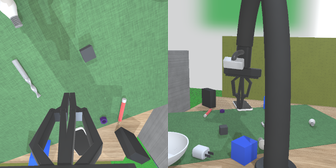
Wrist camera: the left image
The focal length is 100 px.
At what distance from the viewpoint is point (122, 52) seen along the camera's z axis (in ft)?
0.724

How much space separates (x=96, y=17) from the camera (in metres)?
0.182

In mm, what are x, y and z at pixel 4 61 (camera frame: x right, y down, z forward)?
(-166, -46, 188)

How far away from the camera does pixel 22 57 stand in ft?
0.622

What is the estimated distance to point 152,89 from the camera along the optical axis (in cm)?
28.2

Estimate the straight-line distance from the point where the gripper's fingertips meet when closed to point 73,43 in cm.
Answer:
10.6

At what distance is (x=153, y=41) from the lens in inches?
8.70

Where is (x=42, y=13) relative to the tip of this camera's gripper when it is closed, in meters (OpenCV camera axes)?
(-0.046, -0.145, -0.010)

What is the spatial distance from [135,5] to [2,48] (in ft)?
0.848

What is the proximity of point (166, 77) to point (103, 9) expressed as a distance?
8.83 inches

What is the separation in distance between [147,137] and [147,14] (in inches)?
21.84

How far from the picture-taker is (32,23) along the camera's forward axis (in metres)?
0.168

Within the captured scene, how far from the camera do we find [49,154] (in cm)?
35.6

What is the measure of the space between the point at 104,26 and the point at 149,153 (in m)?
0.610

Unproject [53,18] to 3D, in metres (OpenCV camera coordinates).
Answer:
(-0.055, -0.117, 0.171)

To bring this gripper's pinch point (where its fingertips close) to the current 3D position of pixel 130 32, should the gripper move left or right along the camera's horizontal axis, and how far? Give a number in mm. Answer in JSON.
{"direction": "right", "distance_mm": 117}

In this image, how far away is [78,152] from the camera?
359 millimetres

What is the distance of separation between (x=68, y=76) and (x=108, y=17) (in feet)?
0.457

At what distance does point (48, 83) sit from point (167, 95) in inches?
12.77

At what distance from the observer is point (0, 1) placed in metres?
0.129

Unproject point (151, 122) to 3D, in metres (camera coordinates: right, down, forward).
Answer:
(0.320, 0.185, 0.509)

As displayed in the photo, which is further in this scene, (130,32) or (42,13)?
(130,32)
